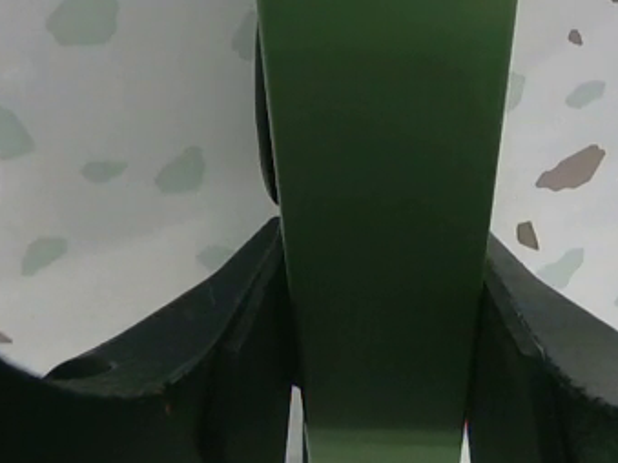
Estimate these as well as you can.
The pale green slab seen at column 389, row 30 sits 7.5 centimetres from the gripper's fingertips.
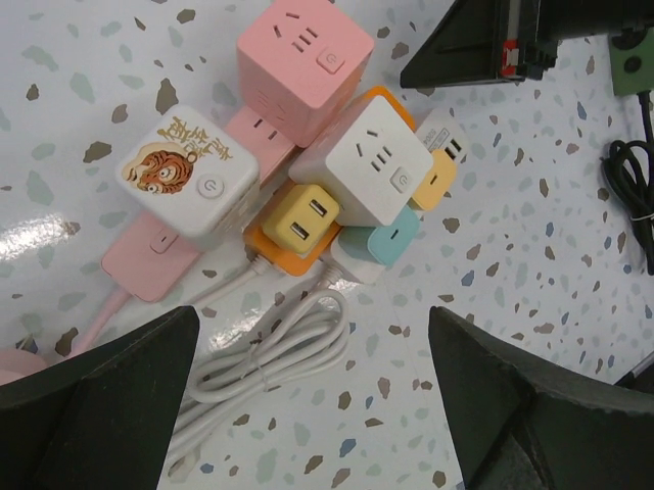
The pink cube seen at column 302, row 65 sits 14.3 centimetres from the gripper's fingertips.
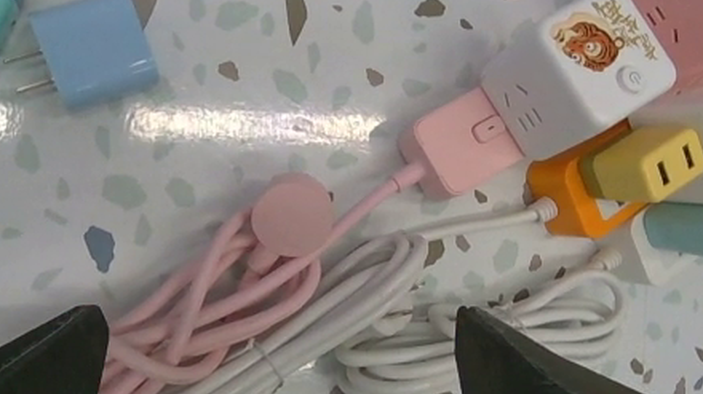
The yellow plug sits 23.5 centimetres from the gripper's fingertips.
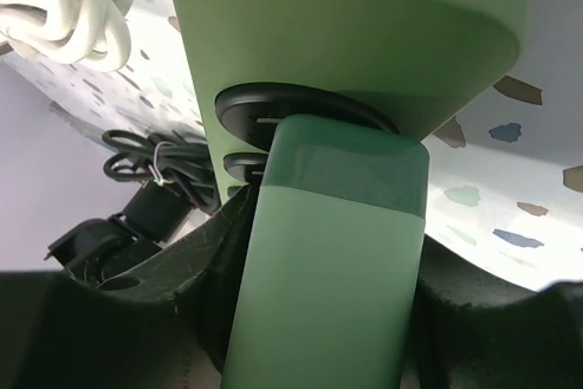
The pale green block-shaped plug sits 7.3 centimetres from the gripper's fingertips.
